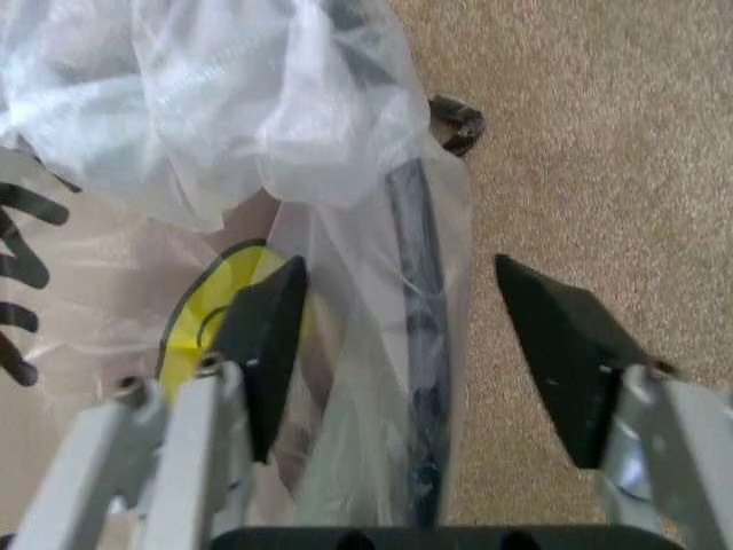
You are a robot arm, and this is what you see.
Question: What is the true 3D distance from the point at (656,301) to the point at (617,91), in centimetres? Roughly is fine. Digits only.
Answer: 13

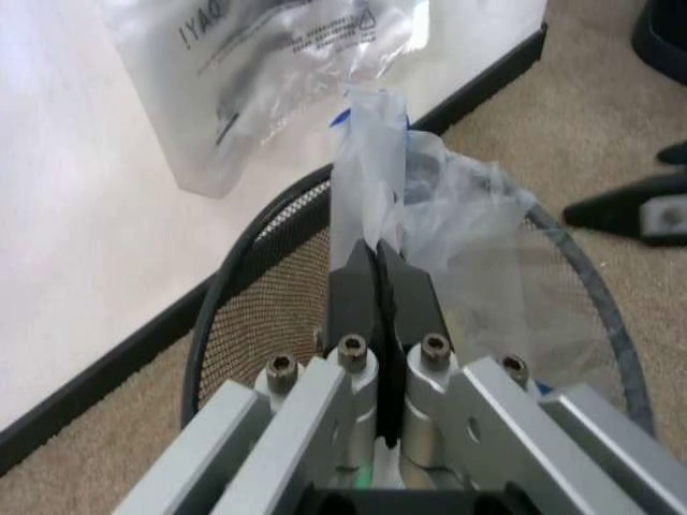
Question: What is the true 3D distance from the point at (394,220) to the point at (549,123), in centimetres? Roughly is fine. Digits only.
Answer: 60

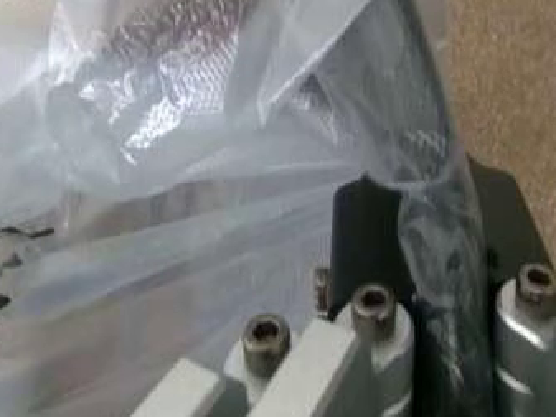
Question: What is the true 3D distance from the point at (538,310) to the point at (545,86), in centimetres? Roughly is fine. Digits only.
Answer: 31

